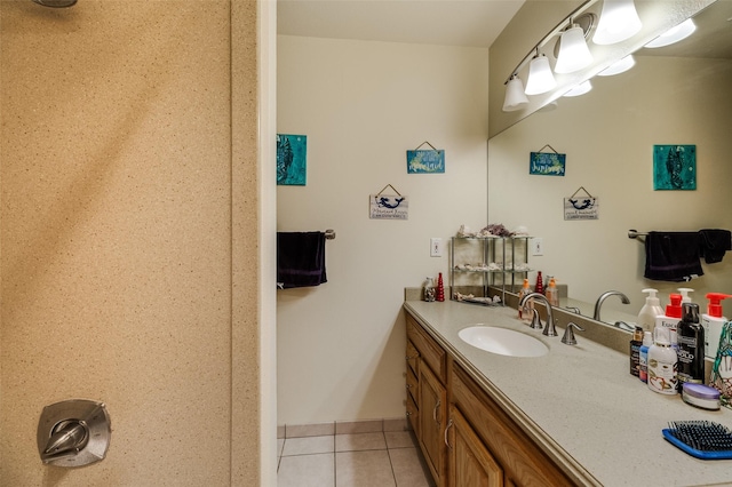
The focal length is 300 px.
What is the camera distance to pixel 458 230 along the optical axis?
203 cm

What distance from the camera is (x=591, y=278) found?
1343mm

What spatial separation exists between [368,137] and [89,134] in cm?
158

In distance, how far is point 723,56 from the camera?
0.85 metres

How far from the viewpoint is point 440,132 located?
2.00 meters

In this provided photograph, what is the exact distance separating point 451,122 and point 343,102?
732mm

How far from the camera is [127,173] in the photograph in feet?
1.85

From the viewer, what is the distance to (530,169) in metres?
1.73

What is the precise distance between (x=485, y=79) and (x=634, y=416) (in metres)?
2.02

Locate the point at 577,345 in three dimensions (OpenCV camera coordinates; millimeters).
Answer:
(835, 405, 1177)

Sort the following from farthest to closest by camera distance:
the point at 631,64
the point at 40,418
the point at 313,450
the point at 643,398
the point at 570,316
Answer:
the point at 313,450 > the point at 570,316 > the point at 631,64 > the point at 643,398 > the point at 40,418

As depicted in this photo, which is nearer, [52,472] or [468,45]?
[52,472]

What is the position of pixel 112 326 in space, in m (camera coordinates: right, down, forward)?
(-0.48, 0.16, 0.56)

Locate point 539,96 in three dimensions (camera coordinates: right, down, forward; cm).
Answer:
(93, -79, 160)

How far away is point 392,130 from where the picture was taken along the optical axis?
1.97 m

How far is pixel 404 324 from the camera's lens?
2.00 meters

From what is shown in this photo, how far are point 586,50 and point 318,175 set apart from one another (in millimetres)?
1460

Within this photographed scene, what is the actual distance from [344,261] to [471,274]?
0.87 metres

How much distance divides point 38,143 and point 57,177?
7cm

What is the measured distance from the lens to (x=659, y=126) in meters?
1.04

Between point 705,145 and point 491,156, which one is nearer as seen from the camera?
point 705,145

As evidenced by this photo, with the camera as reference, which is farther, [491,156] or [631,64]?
[491,156]

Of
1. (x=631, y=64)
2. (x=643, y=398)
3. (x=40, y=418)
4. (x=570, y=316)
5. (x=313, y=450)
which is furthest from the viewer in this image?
(x=313, y=450)
